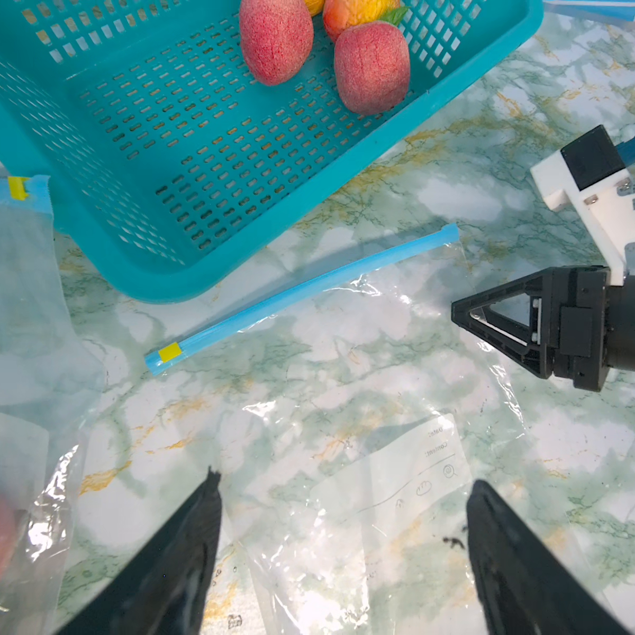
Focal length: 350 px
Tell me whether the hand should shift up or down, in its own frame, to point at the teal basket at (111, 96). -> up
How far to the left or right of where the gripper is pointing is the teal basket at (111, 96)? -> left by 19 cm
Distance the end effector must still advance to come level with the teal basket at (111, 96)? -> 28 cm
